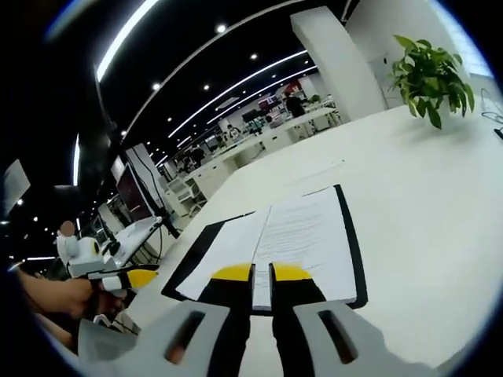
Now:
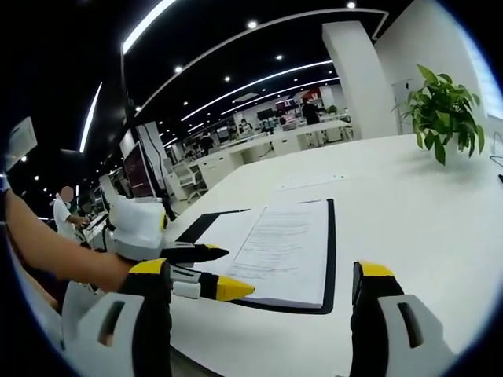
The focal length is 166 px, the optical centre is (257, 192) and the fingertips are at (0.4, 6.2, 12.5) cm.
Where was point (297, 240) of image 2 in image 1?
[313, 234]
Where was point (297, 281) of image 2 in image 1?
[325, 277]
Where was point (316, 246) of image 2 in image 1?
[335, 236]
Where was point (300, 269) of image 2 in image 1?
[325, 264]
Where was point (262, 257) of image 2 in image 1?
[281, 259]
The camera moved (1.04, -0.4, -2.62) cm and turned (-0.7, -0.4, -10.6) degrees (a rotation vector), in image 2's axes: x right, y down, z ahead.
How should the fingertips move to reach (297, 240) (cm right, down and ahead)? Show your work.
In image 1: (313, 234)
Lens distortion: small
Without the rotation = (313, 234) rotated by (0.7, 0.4, 10.6) degrees = (306, 242)
Disparity in x = 306 − 297 = 9 px, too small to triangulate
Depth by eye ≈ 32.0 cm
Right of the camera ≈ 8.0 cm
Down from the camera ≈ 9.8 cm
Offset = (right, down, depth) − fingertips = (8.0, 9.8, 32.0) − (0.4, 6.2, 12.5) = (7.6, 3.6, 19.5) cm
If I closed now, would that point be between the fingertips? no
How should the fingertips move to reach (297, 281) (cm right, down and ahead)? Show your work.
In image 1: (325, 277)
Lens distortion: too large to triangulate
Depth by eye ≈ 22.8 cm
Right of the camera ≈ 6.2 cm
Down from the camera ≈ 13.9 cm
Offset = (right, down, depth) − fingertips = (6.2, 13.9, 22.8) − (0.4, 6.2, 12.5) = (5.8, 7.7, 10.3) cm
If I closed now, would that point be between the fingertips? no
